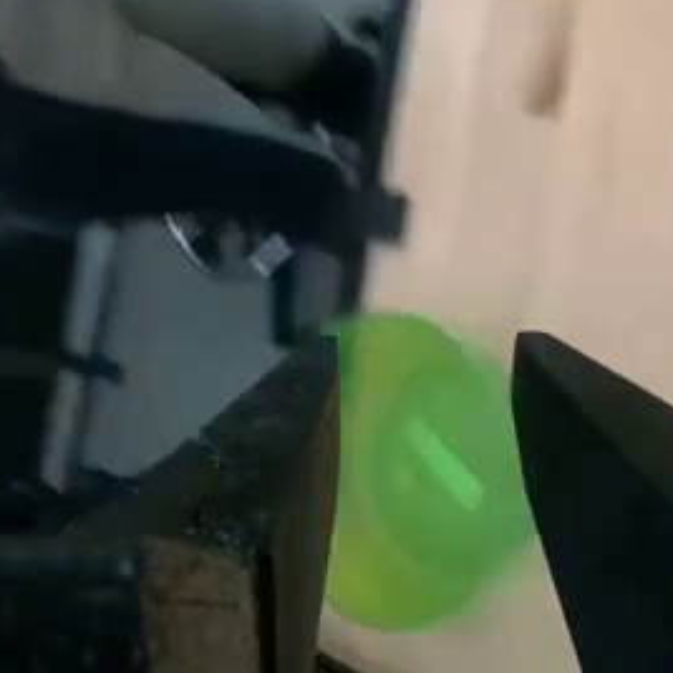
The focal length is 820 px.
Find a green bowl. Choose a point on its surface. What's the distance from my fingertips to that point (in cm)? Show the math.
Where the fingertips would meet: pixel (422, 365), depth ≈ 10.9 cm
Green bowl: pixel (432, 512), depth ≈ 32.5 cm
Forward = object depth − fingertip depth = 32.5 − 10.9 = 21.6 cm
Right of the fingertips ≈ 2.5 cm
Down from the fingertips ≈ 9.6 cm
Distance = √(forward² + right² + down²) = √(21.6² + 2.5² + 9.6²) = 23.8 cm
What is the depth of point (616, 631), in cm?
7.5
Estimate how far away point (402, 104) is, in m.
0.41
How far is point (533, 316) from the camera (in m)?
0.34
